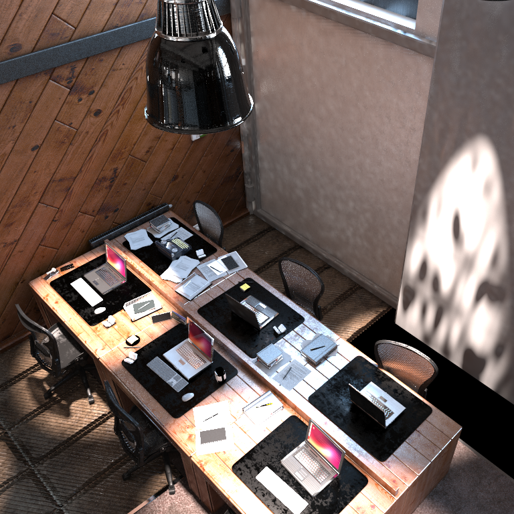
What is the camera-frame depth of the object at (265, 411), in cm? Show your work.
Edge pixels: (250, 420), (275, 396)
True size across the line of sight ≈ 28.9 cm
Size in the image = √((275 − 250)² + (420 − 396)²) = 35 px
Focal length ≈ 590 px
Depth = focal length × true size ÷ size in the image = 590 × 28.9 ÷ 35 = 487.2 cm
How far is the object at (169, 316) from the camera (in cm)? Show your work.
Edge pixels: (152, 316), (186, 318)
True size across the line of sight ≈ 32.7 cm
Size in the image = √((186 − 152)² + (318 − 316)²) = 34 px
Depth = focal length × true size ÷ size in the image = 590 × 32.7 ÷ 34 = 567.4 cm
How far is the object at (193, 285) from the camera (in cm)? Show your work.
Edge pixels: (175, 290), (211, 282)
True size across the line of sight ≈ 37.3 cm
Size in the image = √((211 − 175)² + (290 − 282)²) = 37 px
Depth = focal length × true size ÷ size in the image = 590 × 37.3 ÷ 37 = 594.8 cm
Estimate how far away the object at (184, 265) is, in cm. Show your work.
Edge pixels: (190, 257), (174, 275)
True size across the line of sight ≈ 24.7 cm
Size in the image = √((190 − 174)² + (275 − 257)²) = 24 px
Depth = focal length × true size ÷ size in the image = 590 × 24.7 ÷ 24 = 607.2 cm
